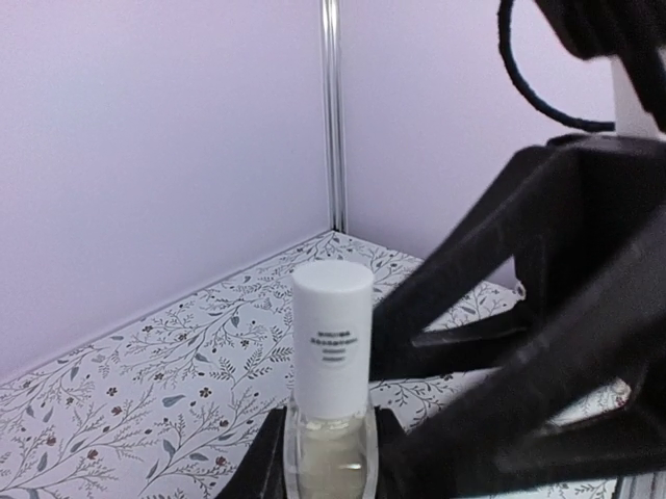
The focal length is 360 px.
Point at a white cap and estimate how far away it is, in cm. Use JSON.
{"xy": [331, 288], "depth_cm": 5.9}
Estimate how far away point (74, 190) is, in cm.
45.2
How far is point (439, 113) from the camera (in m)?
0.638
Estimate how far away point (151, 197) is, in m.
0.555
